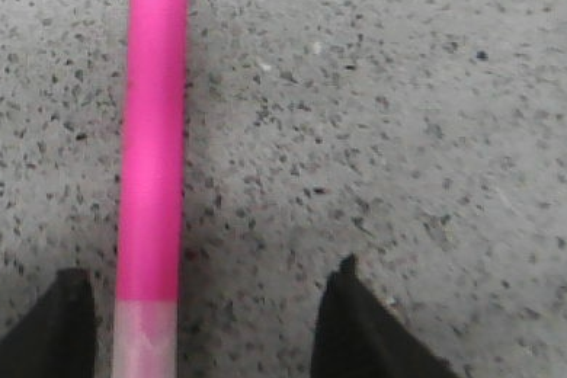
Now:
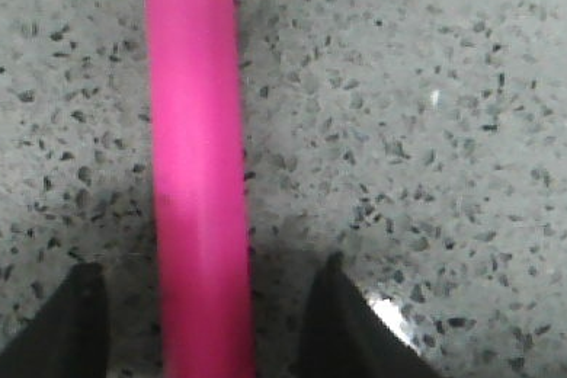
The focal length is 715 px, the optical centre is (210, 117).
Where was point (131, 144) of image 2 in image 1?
[112, 56]
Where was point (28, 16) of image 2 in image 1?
out of view
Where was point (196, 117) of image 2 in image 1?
[155, 31]
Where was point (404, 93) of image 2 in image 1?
[294, 39]
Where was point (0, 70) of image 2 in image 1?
[31, 2]
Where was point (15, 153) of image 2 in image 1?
[35, 55]
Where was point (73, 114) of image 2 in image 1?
[76, 33]
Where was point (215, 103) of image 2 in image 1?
[167, 24]
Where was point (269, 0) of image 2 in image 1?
out of view
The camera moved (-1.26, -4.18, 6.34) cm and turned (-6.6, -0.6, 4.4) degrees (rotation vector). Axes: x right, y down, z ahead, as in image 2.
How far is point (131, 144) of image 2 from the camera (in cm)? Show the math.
Same point in image 1: (112, 56)
Lens distortion: small
Corrected for the turn = (112, 56) rotated by (6.6, 0.6, -4.4) degrees = (110, -20)
Disparity in y = -20 - 144 = -164 px
Pixels from centre = -20 - 117 = -137 px
Depth = (focal length · move down - pixels from centre · move ahead) / disparity = (715 · (-4.18) - (-137) · 6.34) / (-164) = (-2988.7 - (-868.58)) / (-164) = -2120.12 / (-164) = 12.9 cm
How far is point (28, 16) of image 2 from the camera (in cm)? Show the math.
Same point in image 1: out of view, so can't triangulate
Estimated depth ≈ 13.0 cm
